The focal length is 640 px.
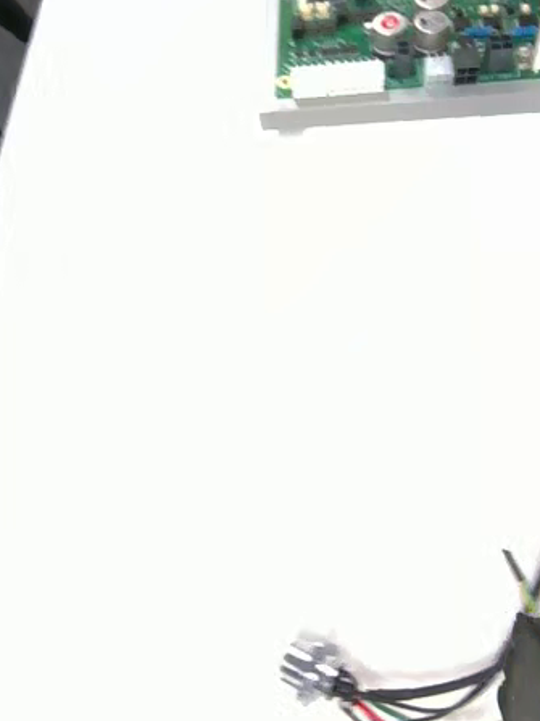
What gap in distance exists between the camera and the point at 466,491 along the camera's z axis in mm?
412

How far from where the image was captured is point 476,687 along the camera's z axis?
362 mm

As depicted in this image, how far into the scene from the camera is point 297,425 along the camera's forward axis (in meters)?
0.444

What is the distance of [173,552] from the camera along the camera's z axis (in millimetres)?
416

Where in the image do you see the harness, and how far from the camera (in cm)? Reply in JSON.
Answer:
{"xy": [416, 710], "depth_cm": 36.2}

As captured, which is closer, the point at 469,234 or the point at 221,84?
the point at 469,234

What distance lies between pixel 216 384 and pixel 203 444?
0.151 ft

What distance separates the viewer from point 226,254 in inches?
20.06

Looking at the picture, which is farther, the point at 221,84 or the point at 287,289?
the point at 221,84

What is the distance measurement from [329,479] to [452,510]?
0.261ft

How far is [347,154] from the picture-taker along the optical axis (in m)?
0.538

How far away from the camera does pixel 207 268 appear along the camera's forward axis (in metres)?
0.506

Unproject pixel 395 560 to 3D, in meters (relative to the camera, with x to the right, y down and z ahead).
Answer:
(0.078, 0.125, 0.399)

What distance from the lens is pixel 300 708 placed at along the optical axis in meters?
0.369

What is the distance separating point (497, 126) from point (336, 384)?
269 mm

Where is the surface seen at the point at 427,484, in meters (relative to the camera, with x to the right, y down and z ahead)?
(0.102, 0.081, 0.416)

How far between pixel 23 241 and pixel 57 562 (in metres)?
0.277

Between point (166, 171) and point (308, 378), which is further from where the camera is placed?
point (166, 171)
